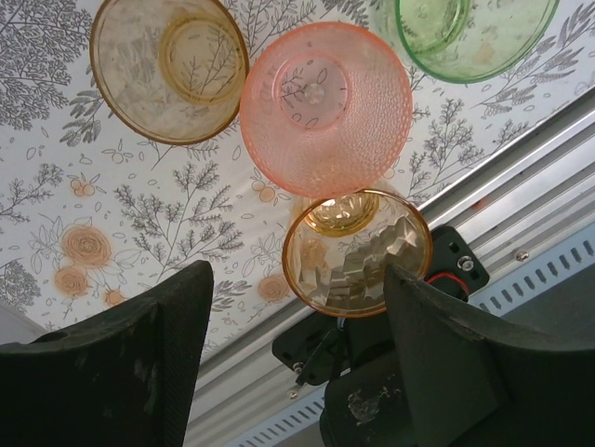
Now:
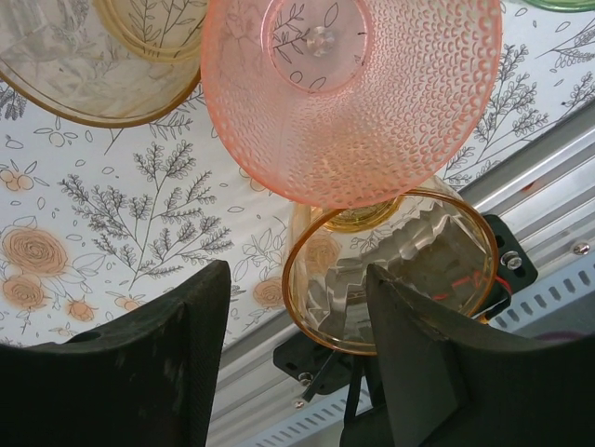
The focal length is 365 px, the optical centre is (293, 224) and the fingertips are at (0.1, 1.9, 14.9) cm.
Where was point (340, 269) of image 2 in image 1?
[328, 267]
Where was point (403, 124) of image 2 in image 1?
[366, 149]
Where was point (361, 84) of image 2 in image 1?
[342, 123]
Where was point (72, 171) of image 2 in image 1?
[125, 182]
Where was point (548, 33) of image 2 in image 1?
[477, 92]
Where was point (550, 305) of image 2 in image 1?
[504, 307]
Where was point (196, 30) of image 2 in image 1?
[227, 83]
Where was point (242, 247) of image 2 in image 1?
[250, 247]
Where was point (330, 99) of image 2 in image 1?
[320, 133]
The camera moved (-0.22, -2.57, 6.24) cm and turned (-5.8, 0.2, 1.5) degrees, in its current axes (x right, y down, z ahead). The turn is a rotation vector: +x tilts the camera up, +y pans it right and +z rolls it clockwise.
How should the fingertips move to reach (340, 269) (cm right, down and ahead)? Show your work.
In image 1: (328, 267)
Lens distortion: small
Without the rotation = (328, 267) rotated by (5.8, -0.2, -1.5) degrees = (327, 229)
Shift in y = 229 − 269 = -40 px
Pixels from centre = 229 − 224 = 5 px
Depth = (focal length × move down − pixels from centre × move ahead) ÷ shift = (365 × (-2.57) − 5 × 6.24) ÷ (-40) = (-938.05 − 31.2) ÷ (-40) = -969.25 ÷ (-40) = 24.2 cm
Right of the camera = (x − centre x) × depth ÷ focal length = (340 − 293) × 24.2 ÷ 365 = 3.1 cm
Down from the camera = (y − centre y) × depth ÷ focal length = (269 − 224) × 24.2 ÷ 365 = 3.0 cm
From the fingertips = (right, down, depth) − fingertips = (3.1, 3.0, 24.2) − (0.1, 1.9, 14.9) = (3.0, 1.1, 9.3) cm
Between the fingers? no
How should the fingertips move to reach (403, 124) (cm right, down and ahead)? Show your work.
In image 1: (366, 149)
Lens distortion: small
Without the rotation = (366, 149) rotated by (5.8, -0.2, -1.5) degrees = (364, 108)
Shift in x = 364 − 403 = -39 px
Pixels from centre = 364 − 293 = 71 px
Depth = (focal length × move right − pixels from centre × move ahead) ÷ shift = (365 × (-0.22) − 71 × 6.24) ÷ (-39) = (-80.3 − 443.04) ÷ (-39) = -523.34 ÷ (-39) = 13.4 cm
Right of the camera = (x − centre x) × depth ÷ focal length = (403 − 293) × 13.4 ÷ 365 = 4.0 cm
Down from the camera = (y − centre y) × depth ÷ focal length = (124 − 224) × 13.4 ÷ 365 = -3.7 cm
From the fingertips = (right, down, depth) − fingertips = (4.0, -3.7, 13.4) − (0.1, 1.9, 14.9) = (3.9, -5.6, -1.5) cm
Between the fingers? no
